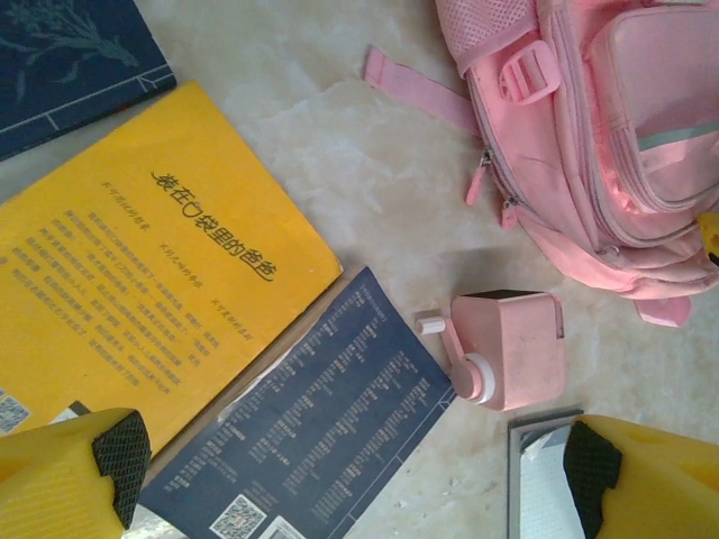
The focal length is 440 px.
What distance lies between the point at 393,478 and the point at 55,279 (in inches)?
9.83

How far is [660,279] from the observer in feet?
1.186

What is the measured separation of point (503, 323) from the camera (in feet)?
0.958

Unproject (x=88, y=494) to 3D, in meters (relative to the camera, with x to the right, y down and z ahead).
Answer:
(-0.046, 0.038, 0.076)

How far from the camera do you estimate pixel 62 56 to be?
0.220 m

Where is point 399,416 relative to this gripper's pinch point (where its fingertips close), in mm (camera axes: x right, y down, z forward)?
(32, 66, 217)

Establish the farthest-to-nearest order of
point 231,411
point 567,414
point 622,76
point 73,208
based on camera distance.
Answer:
point 567,414 > point 622,76 > point 231,411 > point 73,208

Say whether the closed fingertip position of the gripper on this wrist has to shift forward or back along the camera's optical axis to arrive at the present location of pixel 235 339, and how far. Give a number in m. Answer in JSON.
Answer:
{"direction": "forward", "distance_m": 0.163}

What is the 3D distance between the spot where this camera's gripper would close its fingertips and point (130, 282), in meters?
0.184

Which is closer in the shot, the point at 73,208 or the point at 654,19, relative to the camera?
the point at 73,208

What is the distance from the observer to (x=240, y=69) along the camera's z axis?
272 millimetres

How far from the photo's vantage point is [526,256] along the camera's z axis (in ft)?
1.229

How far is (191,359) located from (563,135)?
27.6cm

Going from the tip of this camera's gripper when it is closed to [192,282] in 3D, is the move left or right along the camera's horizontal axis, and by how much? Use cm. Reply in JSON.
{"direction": "left", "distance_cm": 8.9}

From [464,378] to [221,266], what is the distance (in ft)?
0.593

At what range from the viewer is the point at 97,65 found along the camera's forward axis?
228 millimetres

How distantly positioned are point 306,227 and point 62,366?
149 millimetres

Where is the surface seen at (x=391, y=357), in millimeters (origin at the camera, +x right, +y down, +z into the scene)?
(27, 59, 307)

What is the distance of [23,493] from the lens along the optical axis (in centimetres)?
6.1

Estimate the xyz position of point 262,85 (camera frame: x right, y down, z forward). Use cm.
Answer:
(-5.7, -11.8, 27.8)

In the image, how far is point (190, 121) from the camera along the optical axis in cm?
24.4

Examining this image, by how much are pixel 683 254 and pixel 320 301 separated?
0.314 meters

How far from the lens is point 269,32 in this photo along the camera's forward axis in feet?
0.918

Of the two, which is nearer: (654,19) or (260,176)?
(260,176)

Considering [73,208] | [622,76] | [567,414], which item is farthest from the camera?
[567,414]

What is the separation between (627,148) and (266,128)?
0.245 m
